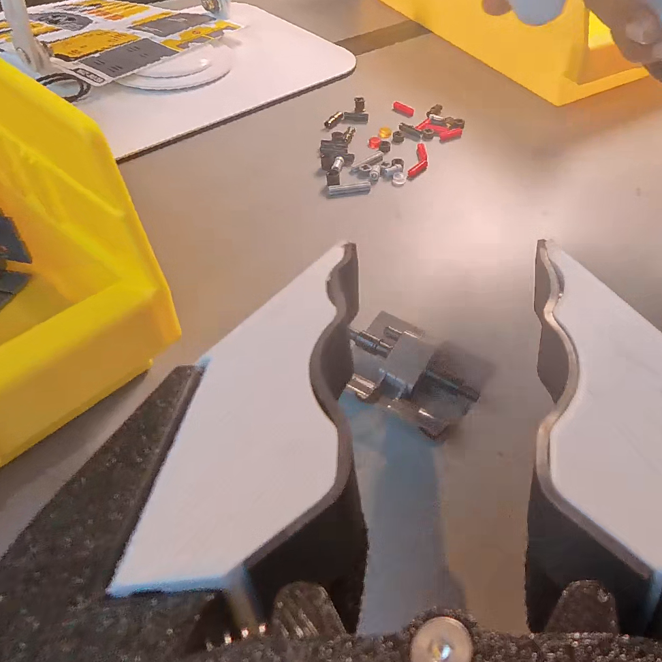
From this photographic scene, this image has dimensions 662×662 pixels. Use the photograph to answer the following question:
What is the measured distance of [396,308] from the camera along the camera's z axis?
254 millimetres

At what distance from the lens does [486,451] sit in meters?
0.203

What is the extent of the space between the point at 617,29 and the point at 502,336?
0.510 feet

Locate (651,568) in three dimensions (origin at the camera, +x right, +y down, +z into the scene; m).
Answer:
(0.037, 0.027, 0.058)

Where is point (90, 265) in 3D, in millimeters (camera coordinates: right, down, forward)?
(-83, -25, 225)

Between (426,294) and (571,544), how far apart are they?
197 mm

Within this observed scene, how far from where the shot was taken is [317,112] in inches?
14.72

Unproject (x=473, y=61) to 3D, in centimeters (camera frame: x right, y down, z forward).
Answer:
(11.6, -21.8, 41.8)

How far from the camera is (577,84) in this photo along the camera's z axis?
33.6cm

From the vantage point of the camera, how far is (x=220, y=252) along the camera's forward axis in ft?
0.942

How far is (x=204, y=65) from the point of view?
1.304 ft

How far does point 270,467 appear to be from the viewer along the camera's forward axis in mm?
80

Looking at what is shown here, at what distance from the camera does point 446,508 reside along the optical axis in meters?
0.191

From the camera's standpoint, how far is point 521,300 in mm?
250
